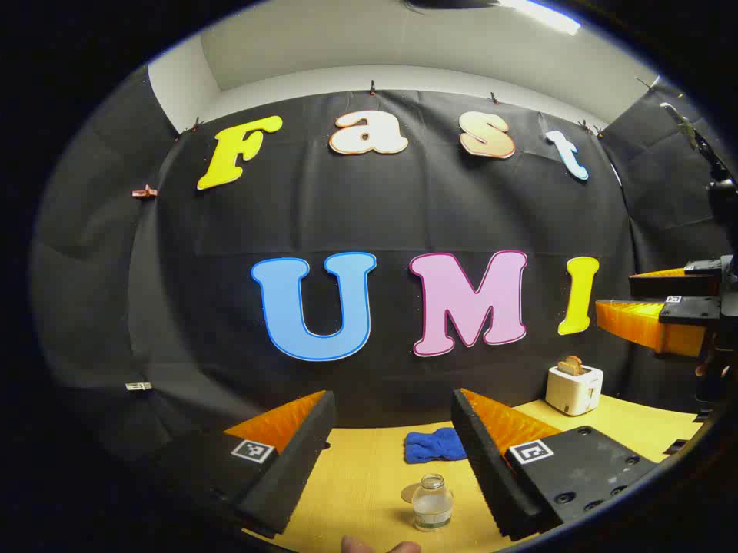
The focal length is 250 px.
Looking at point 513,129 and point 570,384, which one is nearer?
point 570,384

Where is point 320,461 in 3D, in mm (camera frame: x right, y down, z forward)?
(-156, 586, 502)

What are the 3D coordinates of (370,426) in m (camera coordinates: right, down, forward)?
(-0.008, 0.545, 0.663)

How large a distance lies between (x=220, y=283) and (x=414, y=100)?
91.3cm

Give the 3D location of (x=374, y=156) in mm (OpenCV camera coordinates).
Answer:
(8, -393, 641)

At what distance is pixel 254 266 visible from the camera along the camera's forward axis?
0.61 m

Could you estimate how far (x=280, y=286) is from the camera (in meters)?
0.61

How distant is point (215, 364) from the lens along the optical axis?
0.64 meters

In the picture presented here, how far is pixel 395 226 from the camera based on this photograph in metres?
0.63

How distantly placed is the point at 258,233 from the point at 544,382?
3.612 feet

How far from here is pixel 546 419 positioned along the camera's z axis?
530mm

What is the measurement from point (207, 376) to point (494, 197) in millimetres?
1129

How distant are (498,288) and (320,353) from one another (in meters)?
0.53

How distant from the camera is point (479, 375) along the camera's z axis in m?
0.65

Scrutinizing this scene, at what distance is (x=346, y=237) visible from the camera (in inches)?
24.78

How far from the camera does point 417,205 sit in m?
0.64

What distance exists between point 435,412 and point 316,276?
59.4 centimetres

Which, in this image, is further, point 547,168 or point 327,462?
point 547,168

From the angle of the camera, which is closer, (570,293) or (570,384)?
(570,384)

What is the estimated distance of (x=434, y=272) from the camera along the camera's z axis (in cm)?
62.4

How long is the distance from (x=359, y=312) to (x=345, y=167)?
452 mm
